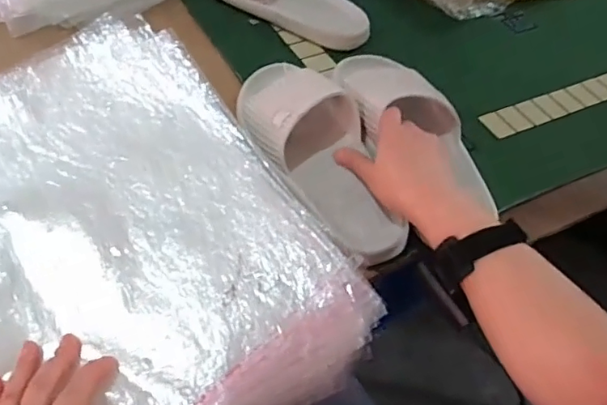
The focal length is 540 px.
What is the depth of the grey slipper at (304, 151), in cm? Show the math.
Opposite edges: (256, 71), (403, 250)
True size across the line of sight ≈ 24.7 cm
Apparent size = √((403 - 256)² + (250 - 71)²) = 232 px
Depth = focal length × true size / apparent size = 540 × 24.7 / 232 = 57.5 cm
